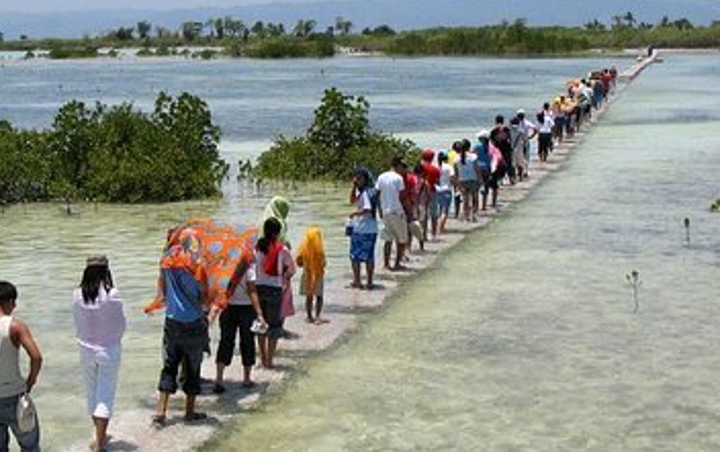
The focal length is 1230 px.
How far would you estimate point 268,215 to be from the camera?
10.2 meters

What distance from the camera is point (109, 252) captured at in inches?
682

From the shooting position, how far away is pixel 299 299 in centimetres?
1322

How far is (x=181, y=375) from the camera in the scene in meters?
8.83

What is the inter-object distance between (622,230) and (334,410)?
10.2m

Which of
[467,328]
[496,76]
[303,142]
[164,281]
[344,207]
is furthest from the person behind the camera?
[496,76]

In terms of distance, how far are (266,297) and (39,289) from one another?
5.55 meters

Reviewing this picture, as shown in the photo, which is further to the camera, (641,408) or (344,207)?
(344,207)

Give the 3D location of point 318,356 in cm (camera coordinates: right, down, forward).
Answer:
(-37, 115, 1078)

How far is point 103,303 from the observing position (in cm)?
778

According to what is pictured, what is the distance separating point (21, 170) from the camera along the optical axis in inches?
911

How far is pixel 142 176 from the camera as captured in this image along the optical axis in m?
22.8

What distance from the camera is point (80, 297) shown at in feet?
25.6

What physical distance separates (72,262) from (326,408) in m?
8.13

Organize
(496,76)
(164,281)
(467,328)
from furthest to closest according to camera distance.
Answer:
(496,76), (467,328), (164,281)

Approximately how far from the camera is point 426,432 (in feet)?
28.7

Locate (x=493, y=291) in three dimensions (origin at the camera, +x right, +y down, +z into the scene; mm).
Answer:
(1483, 731, 13844)

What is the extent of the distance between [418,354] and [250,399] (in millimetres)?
2058

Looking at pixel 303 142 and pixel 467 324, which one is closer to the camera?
pixel 467 324

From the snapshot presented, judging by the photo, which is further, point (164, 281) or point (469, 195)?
point (469, 195)

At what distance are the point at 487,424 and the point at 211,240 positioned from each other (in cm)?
240

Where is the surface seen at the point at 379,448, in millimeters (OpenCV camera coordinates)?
(130, 1519, 8383)

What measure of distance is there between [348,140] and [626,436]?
1779cm
